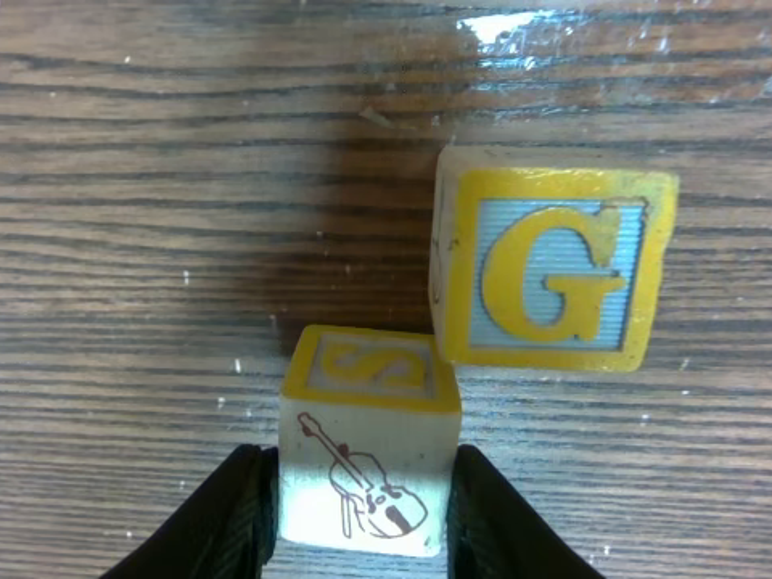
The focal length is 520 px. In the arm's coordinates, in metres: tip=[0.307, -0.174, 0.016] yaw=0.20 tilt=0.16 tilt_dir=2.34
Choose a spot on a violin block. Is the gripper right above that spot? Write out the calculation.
Violin block: at (369, 423)
Going straight down, the gripper lands at: (340, 475)
Offset right in the image ≈ 0.006 m
Offset up in the image ≈ 0.014 m
Image right, in the arm's axes = (cos(yaw), sin(yaw)) = (cos(0.20), sin(0.20)) = (0.980, 0.199)
Image up, in the arm's axes = (-sin(yaw), cos(yaw)) = (-0.199, 0.980)
Move = offset right × image right + offset up × image up = 0.006 × (0.980, 0.199) + 0.014 × (-0.199, 0.980) = (0.003, 0.015) m
Target = tip + move = (0.307, -0.174) + (0.003, 0.015) = (0.310, -0.159) m
Length of the move = √(0.003² + 0.015²) = 0.015 m
Lined up (within 0.02 m)? 0.015 < 0.02, so yes
